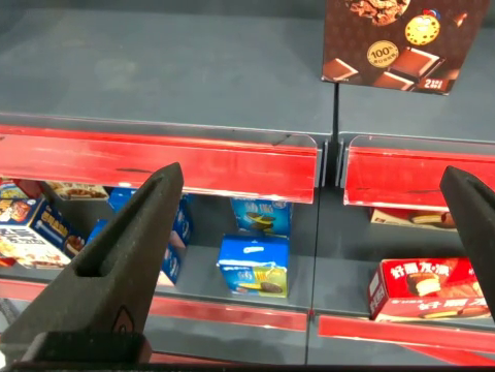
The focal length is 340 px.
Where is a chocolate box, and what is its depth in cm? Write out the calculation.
Location: (398, 41)
Edge pixels: (324, 47), (469, 47)
Size in pixels = 469 - 324 = 145 px
Actual size: about 9.0 cm
Distance from the camera = focal length * actual size / size in pixels = 340 * 9.0 / 145 = 21.1 cm
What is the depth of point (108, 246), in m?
0.084
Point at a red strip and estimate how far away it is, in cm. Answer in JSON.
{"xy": [265, 171], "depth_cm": 23.1}
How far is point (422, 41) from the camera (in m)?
0.210
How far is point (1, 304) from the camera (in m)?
0.864
